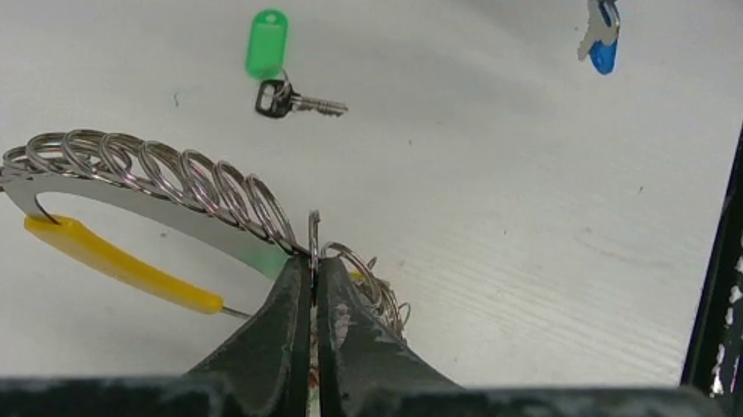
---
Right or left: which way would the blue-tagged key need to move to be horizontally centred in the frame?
Left
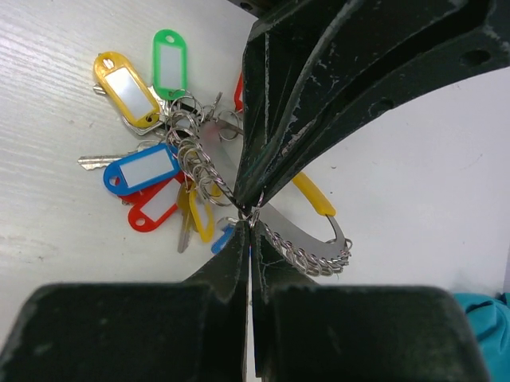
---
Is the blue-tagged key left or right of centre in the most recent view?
Left
